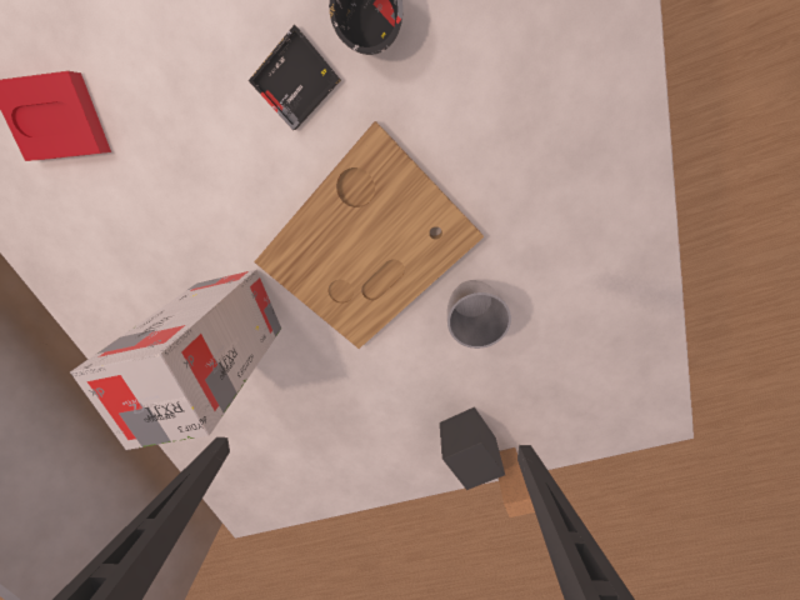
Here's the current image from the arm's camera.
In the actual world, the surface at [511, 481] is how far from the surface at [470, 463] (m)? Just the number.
0.079

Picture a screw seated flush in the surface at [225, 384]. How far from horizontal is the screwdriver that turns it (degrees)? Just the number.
0

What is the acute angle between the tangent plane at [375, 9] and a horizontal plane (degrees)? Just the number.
0

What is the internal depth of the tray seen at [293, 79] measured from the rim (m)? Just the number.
0.008

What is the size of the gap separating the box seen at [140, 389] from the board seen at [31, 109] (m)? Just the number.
0.169

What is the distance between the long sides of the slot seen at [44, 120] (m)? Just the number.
0.030

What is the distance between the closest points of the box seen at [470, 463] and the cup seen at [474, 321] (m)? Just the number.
0.139

